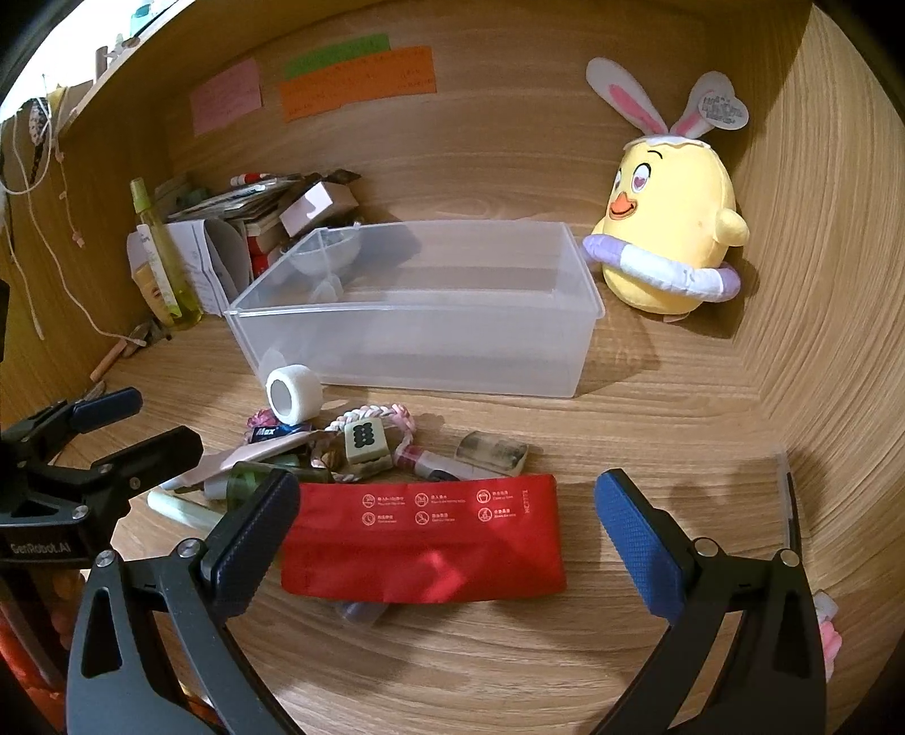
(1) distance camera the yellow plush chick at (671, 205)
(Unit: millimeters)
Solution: Around 212 millimeters.
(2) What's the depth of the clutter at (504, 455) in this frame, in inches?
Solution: Maybe 7.6 inches.
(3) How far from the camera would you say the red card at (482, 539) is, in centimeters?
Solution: Its depth is about 13.4 centimeters.
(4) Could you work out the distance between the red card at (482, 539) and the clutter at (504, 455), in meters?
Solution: I get 0.066 meters.
